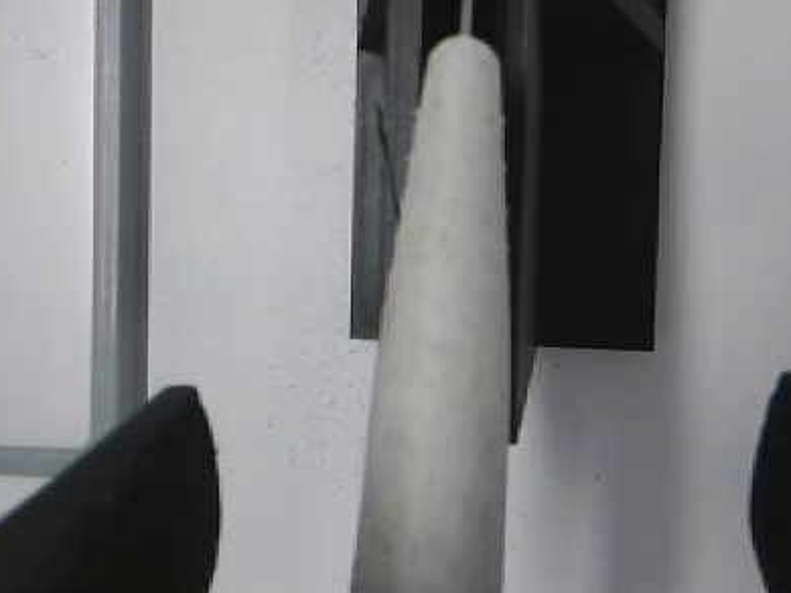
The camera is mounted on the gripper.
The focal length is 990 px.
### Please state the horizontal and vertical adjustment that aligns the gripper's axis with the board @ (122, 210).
Left by 92 mm, down by 24 mm.

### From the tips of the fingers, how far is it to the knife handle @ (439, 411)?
9 mm.

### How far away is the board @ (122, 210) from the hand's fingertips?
172 mm.

